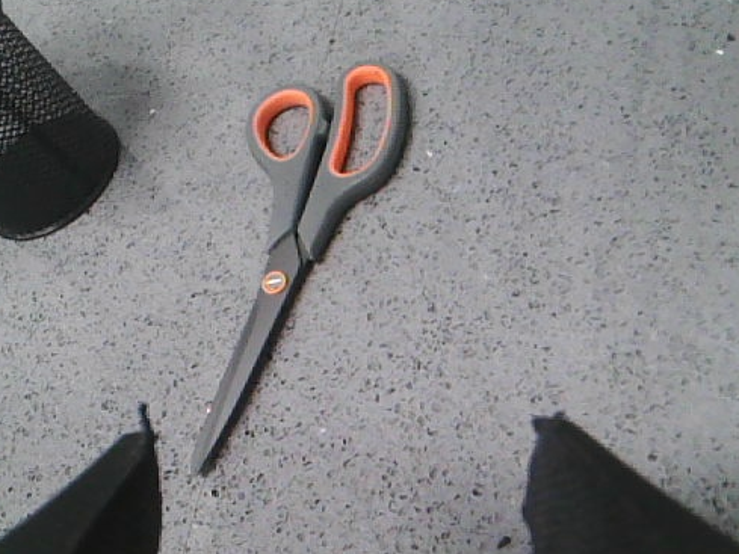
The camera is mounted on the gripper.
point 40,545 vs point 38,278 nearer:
point 40,545
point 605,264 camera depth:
271 millimetres
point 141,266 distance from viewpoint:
342 millimetres
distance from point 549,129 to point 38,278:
249 millimetres
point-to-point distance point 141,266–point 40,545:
273 millimetres
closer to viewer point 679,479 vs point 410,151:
point 679,479
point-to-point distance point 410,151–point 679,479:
170 millimetres
